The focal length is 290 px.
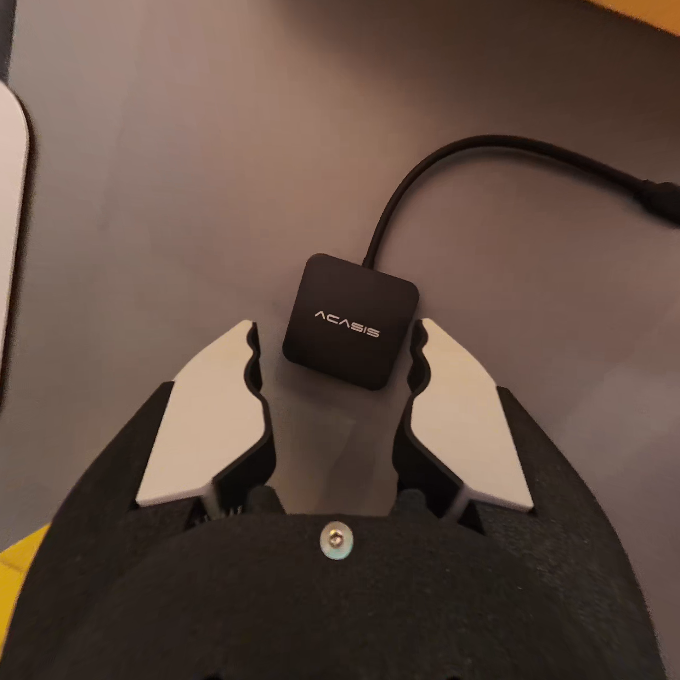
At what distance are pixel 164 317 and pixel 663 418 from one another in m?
0.28

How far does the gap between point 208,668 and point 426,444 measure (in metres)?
0.05

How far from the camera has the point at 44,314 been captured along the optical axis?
187 mm

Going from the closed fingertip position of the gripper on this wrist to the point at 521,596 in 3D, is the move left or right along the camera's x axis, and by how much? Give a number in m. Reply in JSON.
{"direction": "right", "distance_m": 0.029}

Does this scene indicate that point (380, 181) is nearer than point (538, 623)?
No

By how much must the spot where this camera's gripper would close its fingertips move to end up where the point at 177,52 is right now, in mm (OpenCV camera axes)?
(-84, -143, 6)

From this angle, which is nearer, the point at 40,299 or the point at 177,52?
the point at 177,52

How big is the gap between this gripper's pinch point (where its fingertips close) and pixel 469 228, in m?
0.08

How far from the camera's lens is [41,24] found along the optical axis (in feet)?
0.51

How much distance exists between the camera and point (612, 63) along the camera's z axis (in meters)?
0.13

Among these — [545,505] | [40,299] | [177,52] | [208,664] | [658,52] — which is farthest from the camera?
[40,299]

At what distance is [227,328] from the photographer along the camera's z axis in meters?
0.17

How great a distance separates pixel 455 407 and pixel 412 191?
11.6 centimetres

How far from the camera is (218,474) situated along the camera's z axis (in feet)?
0.21

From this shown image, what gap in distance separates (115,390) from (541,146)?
10.85 inches

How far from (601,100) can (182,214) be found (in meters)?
0.22

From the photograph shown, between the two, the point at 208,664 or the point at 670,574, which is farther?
the point at 670,574

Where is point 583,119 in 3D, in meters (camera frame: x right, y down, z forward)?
(0.113, -0.102, 0.132)

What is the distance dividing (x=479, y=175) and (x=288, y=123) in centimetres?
10.2

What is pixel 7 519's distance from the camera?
0.719 feet

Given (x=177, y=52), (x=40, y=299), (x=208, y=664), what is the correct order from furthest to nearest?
(x=40, y=299) → (x=177, y=52) → (x=208, y=664)

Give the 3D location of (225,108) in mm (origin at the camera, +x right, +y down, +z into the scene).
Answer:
(-61, -123, 152)

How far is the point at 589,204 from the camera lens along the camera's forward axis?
0.14 m

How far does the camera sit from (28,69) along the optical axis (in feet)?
0.53

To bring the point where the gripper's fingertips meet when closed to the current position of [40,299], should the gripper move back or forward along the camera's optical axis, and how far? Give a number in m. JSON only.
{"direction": "forward", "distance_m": 0.041}

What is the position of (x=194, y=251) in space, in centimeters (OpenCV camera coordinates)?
(-8.5, -5.2, 16.7)

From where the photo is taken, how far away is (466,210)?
5.72 inches
